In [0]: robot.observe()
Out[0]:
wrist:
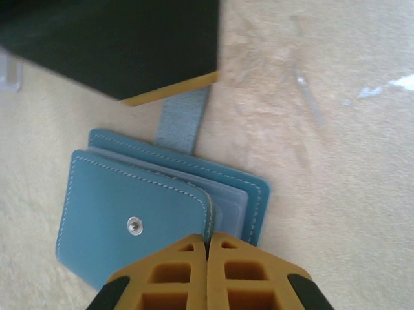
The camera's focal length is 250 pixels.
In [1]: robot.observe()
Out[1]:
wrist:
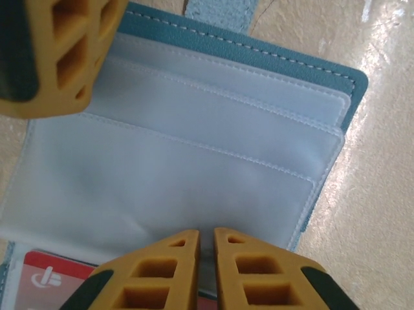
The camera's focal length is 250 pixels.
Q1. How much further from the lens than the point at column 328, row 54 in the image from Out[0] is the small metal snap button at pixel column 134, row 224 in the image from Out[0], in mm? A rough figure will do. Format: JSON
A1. {"result_mm": 20}

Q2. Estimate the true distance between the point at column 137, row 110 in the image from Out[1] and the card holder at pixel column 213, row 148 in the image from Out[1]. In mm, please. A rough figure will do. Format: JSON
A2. {"result_mm": 29}

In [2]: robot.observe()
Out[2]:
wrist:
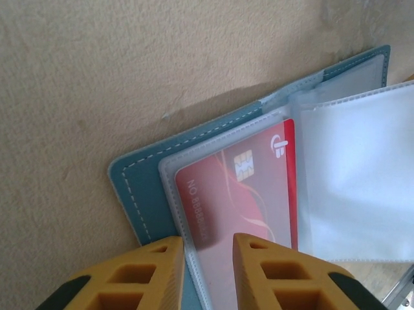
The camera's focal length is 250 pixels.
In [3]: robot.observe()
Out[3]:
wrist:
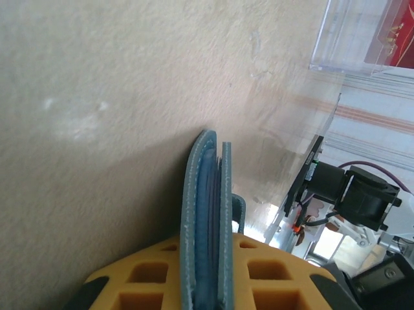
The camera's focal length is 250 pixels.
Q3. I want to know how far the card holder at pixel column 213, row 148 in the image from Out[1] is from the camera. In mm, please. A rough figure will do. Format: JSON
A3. {"result_mm": 85}

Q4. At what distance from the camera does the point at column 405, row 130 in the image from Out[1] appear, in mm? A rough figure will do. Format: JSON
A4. {"result_mm": 88}

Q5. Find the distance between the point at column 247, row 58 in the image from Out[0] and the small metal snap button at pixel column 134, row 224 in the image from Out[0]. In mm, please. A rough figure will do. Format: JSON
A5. {"result_mm": 89}

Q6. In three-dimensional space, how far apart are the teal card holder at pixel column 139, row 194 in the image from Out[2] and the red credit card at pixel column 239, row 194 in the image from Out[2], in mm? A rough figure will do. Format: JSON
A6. {"result_mm": 41}

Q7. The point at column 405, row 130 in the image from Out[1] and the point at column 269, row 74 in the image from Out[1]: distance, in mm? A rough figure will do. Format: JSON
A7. {"result_mm": 52}

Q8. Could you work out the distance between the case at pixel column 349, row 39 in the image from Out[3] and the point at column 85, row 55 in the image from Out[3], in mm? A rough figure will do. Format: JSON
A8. {"result_mm": 225}

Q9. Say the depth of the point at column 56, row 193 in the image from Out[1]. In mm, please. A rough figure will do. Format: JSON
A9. {"result_mm": 89}

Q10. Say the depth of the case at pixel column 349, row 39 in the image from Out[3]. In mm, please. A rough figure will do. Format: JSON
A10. {"result_mm": 204}

